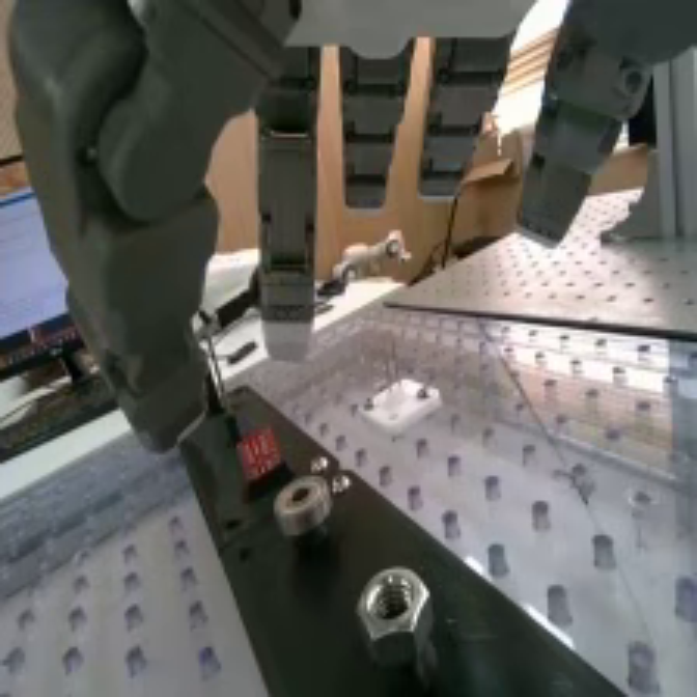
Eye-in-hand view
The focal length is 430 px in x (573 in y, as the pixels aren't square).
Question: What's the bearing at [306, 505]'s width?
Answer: 2.3 centimeters

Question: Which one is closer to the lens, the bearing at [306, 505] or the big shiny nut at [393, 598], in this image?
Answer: the big shiny nut

